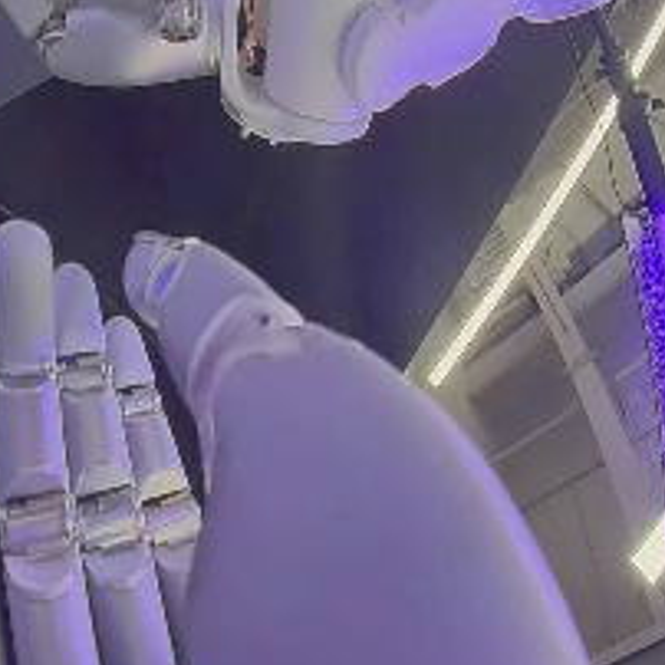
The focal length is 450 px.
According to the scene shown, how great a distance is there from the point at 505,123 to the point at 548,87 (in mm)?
211

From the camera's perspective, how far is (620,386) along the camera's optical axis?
7.979ft

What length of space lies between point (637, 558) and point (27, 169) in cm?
183.1

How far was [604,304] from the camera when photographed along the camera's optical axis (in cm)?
267.4

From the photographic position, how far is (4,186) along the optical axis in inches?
30.08

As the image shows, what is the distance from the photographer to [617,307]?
8.541ft

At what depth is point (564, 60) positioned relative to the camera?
123.8 centimetres

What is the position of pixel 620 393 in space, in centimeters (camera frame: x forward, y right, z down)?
(243.2, 176.3, 23.6)

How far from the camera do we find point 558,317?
2.482m

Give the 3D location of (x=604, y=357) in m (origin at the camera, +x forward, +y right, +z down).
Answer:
(2.521, 1.686, 0.072)

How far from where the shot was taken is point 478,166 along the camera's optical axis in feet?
3.967

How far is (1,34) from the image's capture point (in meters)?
0.318

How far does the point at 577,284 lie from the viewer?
2839 millimetres

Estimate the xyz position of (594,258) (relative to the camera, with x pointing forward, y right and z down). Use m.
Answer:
(2.873, 1.830, -0.454)
